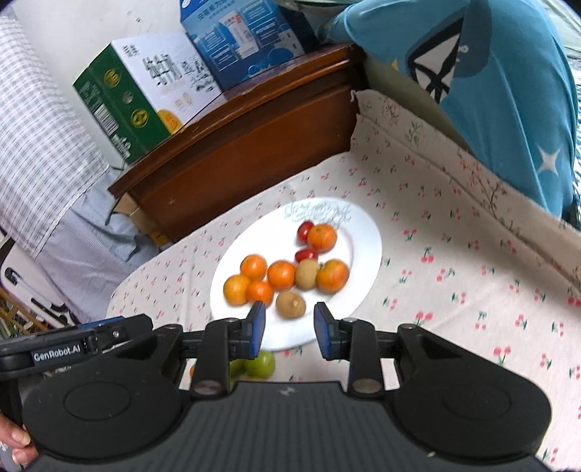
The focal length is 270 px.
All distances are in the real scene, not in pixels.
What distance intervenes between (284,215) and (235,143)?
150 millimetres

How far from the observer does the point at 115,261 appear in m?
0.606

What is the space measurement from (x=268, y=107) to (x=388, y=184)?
208 mm

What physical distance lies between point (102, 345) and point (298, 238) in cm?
23.3

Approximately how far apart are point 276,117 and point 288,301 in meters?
0.281

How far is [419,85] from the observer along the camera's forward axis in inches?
8.02

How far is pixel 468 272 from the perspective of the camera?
0.196 meters

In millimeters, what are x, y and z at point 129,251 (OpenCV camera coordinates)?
(-429, 18, 645)

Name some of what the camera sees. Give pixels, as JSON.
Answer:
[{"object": "green fruit", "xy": [263, 361]}]

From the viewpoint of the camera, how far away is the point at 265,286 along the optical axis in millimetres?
265

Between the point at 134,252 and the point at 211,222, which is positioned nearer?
the point at 211,222

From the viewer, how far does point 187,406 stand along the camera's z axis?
0.162ft

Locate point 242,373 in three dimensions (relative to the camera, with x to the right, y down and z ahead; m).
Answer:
(-0.040, 0.113, 0.217)

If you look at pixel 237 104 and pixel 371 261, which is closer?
pixel 371 261

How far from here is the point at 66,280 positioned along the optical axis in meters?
0.567

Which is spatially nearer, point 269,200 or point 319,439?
point 319,439

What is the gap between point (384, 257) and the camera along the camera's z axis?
258mm

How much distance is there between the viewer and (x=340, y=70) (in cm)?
33.1
